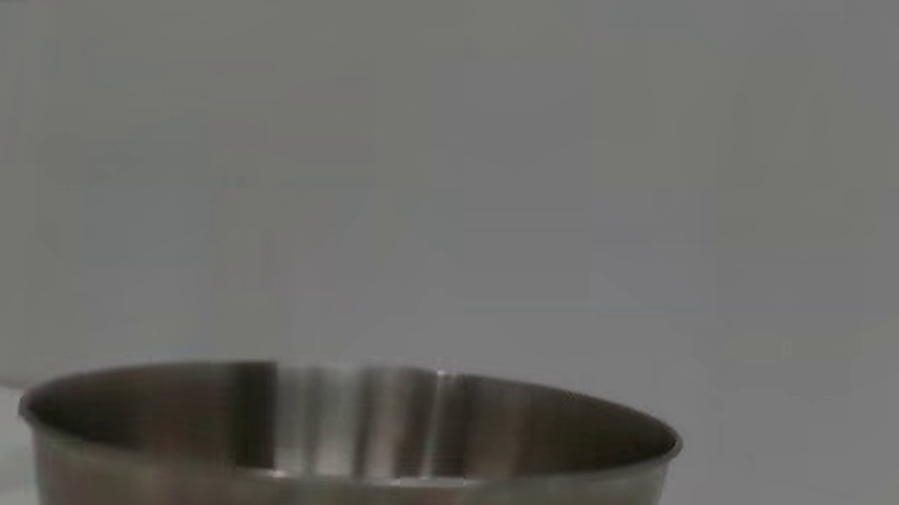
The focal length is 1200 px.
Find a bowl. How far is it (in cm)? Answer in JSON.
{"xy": [222, 498], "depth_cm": 32.9}
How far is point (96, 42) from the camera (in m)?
0.812
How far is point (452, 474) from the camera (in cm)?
49.9
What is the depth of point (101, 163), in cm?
80.8
